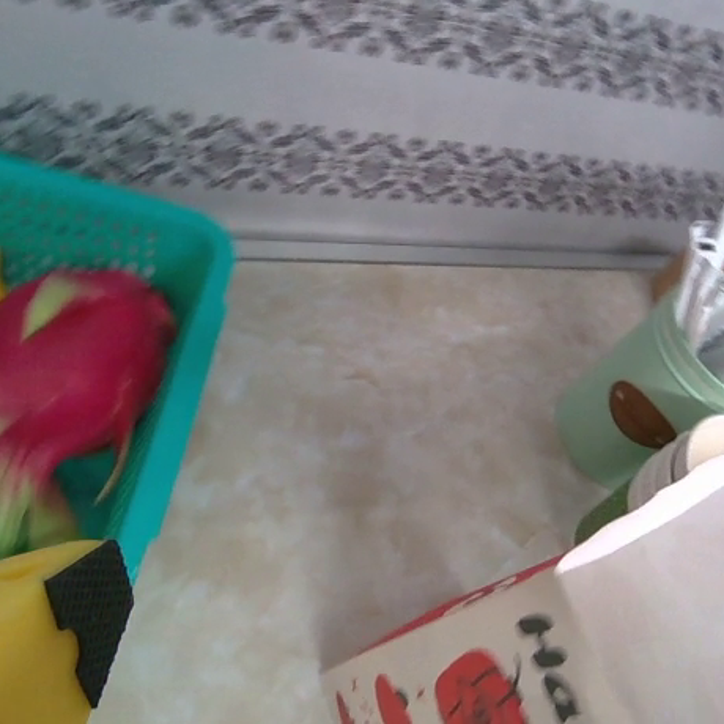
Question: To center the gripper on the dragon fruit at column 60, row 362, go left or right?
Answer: left

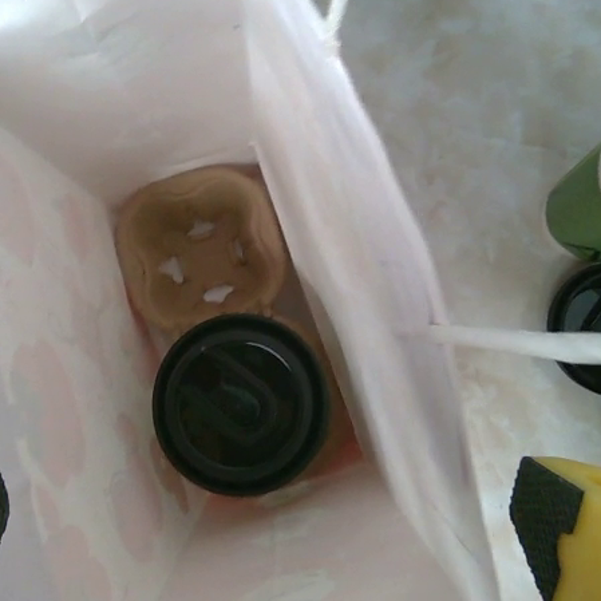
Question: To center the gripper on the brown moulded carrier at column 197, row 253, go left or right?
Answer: left

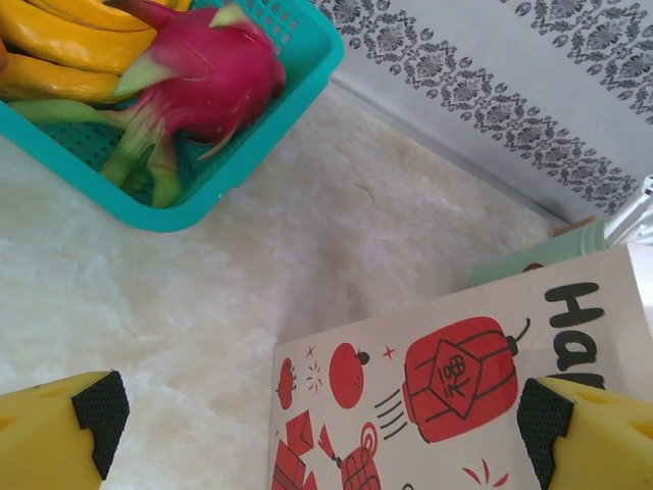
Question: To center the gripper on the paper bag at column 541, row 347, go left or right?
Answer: right

